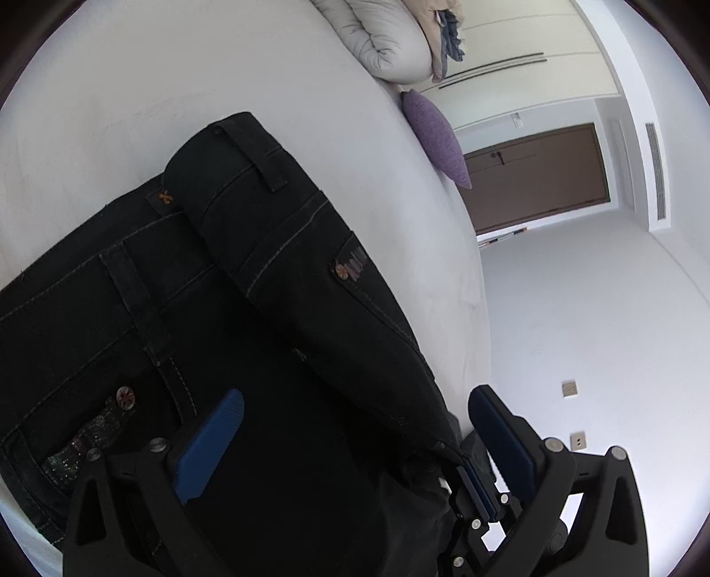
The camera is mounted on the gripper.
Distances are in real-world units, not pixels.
The vector from point x=573, y=297 to point x=295, y=123 has a length of 2255 millimeters.
The vector from point x=121, y=334 to point x=492, y=259 has a length of 3001 millimeters.
The vector from point x=397, y=160 to point x=588, y=358 has a length of 1686 millimeters.
The depth of point x=295, y=123 is 258 millimeters.
In this photo, of point x=492, y=259 and point x=121, y=334, the more distant one is point x=492, y=259.
